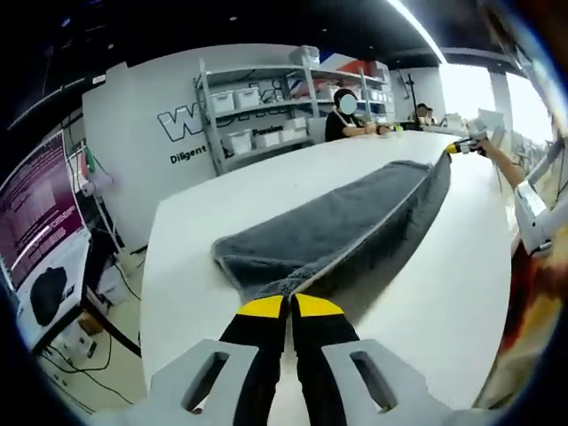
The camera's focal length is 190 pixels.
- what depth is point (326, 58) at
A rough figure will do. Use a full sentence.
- Point (326, 58) has a depth from the camera of 10 ft.
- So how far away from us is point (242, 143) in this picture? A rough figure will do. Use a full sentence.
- The picture puts point (242, 143) at a depth of 7 ft.
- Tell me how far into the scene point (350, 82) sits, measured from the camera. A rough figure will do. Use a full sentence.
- Point (350, 82) has a depth from the camera of 12 ft.
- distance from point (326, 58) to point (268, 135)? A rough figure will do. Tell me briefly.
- Straight-line distance, point (326, 58) to point (268, 135): 9 ft.
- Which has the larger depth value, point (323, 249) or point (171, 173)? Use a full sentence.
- Seen from the camera, of point (323, 249) and point (171, 173) the further one is point (171, 173).
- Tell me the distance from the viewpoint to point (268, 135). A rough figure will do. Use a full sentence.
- In camera coordinates, point (268, 135) has a depth of 8 ft.
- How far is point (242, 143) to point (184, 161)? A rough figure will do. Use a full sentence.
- distance from point (242, 143) to point (184, 161) is roughly 3 ft
